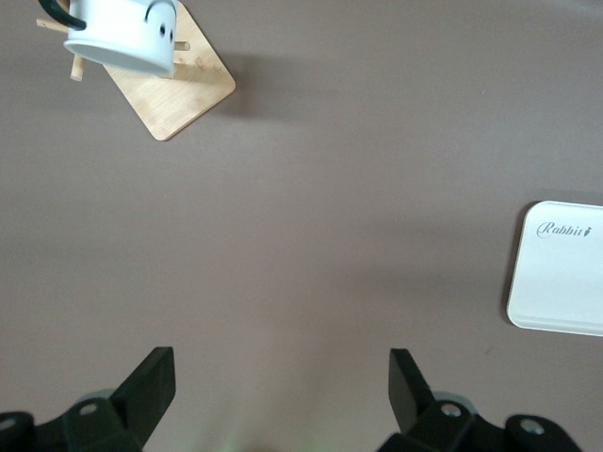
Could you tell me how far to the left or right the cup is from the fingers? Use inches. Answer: 5.5 inches to the left
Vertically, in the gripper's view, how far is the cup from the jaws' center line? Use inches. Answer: 8.5 inches up
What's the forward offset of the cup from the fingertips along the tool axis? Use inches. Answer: 6.5 inches
